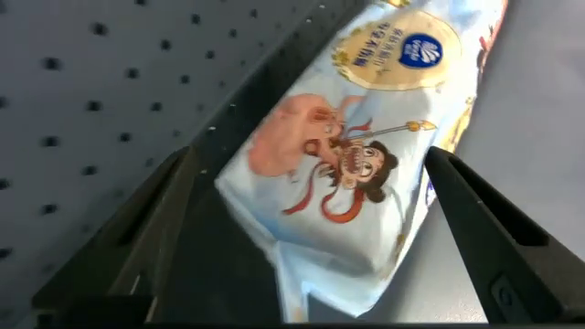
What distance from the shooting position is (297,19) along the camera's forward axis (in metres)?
0.274

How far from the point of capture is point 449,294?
0.181m

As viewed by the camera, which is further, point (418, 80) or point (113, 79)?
point (113, 79)

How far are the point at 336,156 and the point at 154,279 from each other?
7.7 centimetres

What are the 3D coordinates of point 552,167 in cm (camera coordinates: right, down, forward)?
(18.7, -0.2, 21.1)

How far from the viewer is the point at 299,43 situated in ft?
0.938

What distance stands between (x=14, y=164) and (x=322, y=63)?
0.153 m

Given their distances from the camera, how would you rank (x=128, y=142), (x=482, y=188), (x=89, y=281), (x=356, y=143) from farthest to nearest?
(x=128, y=142) → (x=356, y=143) → (x=482, y=188) → (x=89, y=281)

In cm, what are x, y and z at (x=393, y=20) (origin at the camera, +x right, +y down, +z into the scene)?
(5.5, -7.9, 15.8)

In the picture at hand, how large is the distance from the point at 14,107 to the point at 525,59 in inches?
14.63

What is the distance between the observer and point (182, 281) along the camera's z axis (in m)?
0.214

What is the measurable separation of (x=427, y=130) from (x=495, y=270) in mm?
59

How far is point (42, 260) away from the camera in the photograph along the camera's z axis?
0.541 ft

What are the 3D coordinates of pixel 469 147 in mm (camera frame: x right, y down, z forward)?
(141, -18, 233)

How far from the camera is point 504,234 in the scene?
8.1 cm

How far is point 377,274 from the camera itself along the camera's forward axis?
10.3 centimetres

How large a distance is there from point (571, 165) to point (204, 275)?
0.270 metres

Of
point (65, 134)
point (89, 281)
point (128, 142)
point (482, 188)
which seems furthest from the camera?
point (128, 142)

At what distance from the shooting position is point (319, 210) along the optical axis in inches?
4.39

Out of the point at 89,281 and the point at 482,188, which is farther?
the point at 482,188

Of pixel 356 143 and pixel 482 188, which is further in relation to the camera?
pixel 356 143

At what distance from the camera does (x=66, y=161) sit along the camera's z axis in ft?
0.510

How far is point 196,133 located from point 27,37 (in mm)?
108
